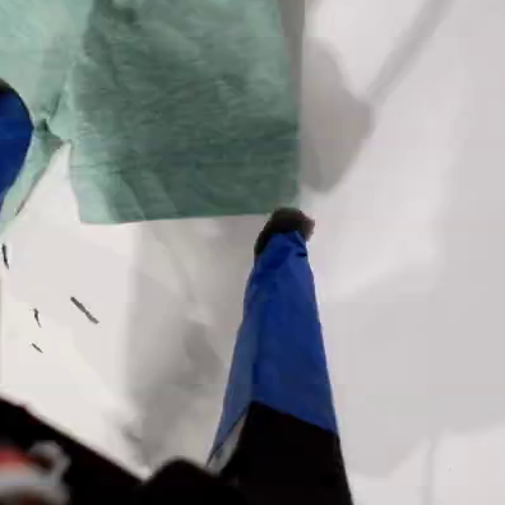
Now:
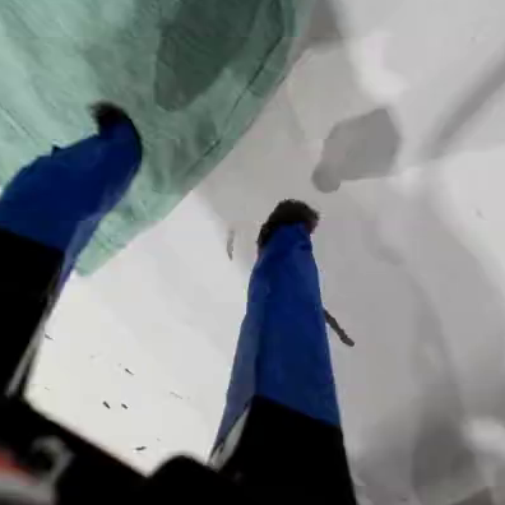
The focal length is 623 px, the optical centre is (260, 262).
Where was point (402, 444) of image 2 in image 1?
[149, 362]
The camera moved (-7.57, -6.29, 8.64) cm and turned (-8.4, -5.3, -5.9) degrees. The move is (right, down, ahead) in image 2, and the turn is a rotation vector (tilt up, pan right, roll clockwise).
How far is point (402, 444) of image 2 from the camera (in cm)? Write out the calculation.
In image 1: (149, 362)
Lens distortion: small
With the camera's turn undone = (149, 362) rotated by (8.4, 5.3, 5.9) degrees = (204, 261)
Disparity in x = 204 - 402 = -198 px
Pixels from centre = 204 - 260 = -56 px
Depth = (focal length * move right - pixels from centre * move ahead) / disparity = (623 * (-7.57) - (-56) * 8.64) / (-198) = (-4716.11 - (-483.84)) / (-198) = -4232.27 / (-198) = 21.4 cm
